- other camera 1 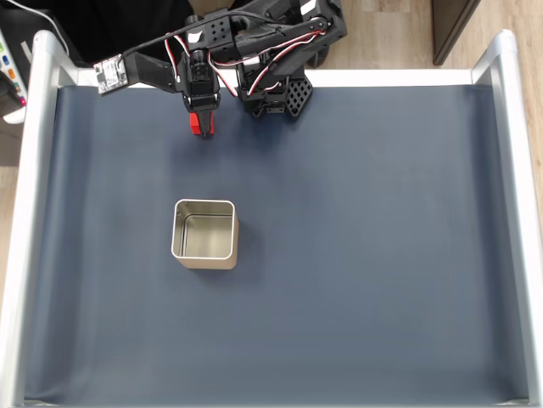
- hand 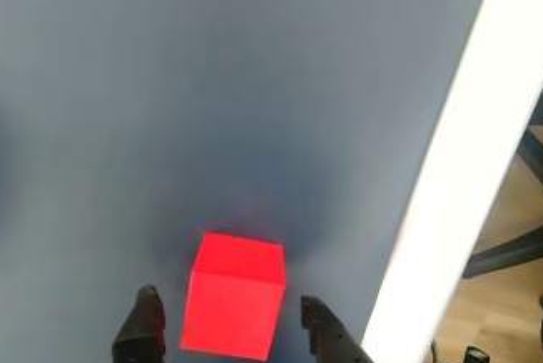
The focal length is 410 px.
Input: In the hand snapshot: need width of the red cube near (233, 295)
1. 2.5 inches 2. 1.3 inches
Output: 2
